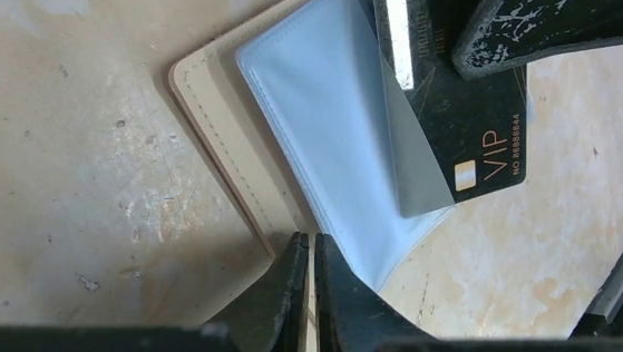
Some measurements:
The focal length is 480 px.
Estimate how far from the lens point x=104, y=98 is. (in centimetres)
11.9 centimetres
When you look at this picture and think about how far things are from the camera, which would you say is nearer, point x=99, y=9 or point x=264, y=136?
Point x=99, y=9
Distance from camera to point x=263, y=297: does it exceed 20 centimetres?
No
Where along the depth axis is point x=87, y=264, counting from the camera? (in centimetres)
11.6 centimetres
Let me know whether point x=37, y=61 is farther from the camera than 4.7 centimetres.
Yes
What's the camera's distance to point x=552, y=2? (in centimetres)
13.6 centimetres
